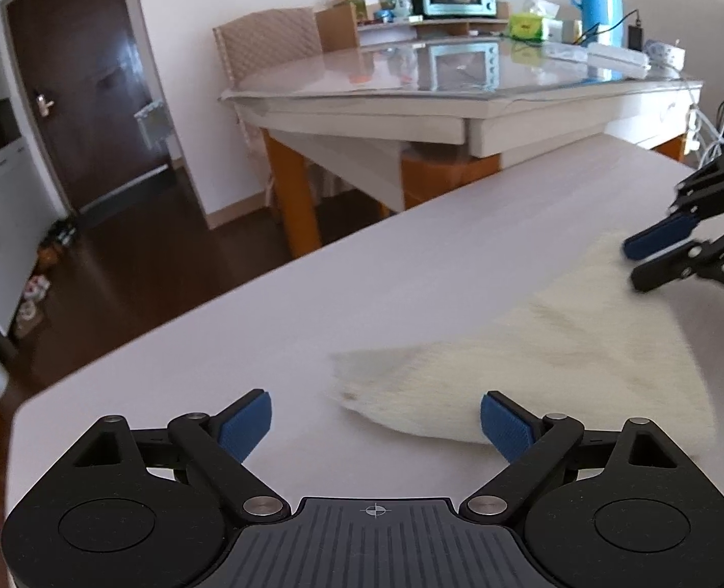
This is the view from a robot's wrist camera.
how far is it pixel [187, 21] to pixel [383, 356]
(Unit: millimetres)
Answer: 1684 mm
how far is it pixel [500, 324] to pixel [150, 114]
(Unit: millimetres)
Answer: 2632 mm
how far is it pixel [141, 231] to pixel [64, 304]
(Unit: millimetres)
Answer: 639 mm
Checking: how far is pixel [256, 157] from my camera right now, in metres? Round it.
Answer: 1.44 m
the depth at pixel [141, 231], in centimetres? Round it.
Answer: 196 cm
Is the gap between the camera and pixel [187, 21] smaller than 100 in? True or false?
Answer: True
